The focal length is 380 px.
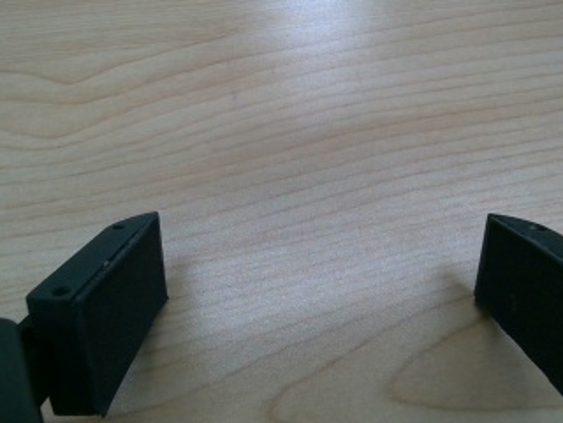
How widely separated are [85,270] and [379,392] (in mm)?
71

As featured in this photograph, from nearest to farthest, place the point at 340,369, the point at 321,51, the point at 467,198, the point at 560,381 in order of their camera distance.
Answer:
the point at 560,381, the point at 340,369, the point at 467,198, the point at 321,51

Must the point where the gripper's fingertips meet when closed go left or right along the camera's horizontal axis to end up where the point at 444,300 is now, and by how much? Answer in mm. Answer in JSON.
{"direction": "right", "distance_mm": 32}

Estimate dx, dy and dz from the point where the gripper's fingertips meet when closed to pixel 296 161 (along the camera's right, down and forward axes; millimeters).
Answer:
(-7, -22, 10)

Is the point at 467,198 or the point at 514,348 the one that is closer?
the point at 514,348

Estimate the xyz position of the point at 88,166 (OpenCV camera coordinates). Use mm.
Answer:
(-62, -14, 122)

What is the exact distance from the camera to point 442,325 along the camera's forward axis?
0.321 ft

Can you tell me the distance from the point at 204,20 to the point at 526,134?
0.13 meters

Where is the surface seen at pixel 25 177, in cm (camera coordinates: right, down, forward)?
(-8.1, -1.1, 12.1)

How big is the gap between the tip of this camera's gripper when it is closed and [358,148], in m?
0.03

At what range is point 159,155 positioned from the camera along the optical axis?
12.4 centimetres

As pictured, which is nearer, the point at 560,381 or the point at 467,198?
the point at 560,381

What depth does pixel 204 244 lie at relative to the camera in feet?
0.36

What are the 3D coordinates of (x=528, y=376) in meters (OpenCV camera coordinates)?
(0.060, 0.040, 0.092)

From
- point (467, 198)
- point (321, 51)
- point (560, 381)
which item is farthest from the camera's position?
point (321, 51)

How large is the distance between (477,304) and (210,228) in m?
0.08

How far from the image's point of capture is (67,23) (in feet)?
0.51

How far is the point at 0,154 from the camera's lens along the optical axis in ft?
0.41

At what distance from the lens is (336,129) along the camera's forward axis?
0.421 ft

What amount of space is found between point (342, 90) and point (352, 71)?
11 mm

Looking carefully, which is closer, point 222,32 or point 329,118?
point 329,118

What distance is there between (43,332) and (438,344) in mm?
86

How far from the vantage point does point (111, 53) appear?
147mm

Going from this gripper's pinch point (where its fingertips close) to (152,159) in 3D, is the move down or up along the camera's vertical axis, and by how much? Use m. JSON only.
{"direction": "up", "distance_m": 0.023}

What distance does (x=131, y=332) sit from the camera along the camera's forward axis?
0.07 meters

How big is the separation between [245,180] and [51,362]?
0.235 ft

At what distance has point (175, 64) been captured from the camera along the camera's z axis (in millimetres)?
144
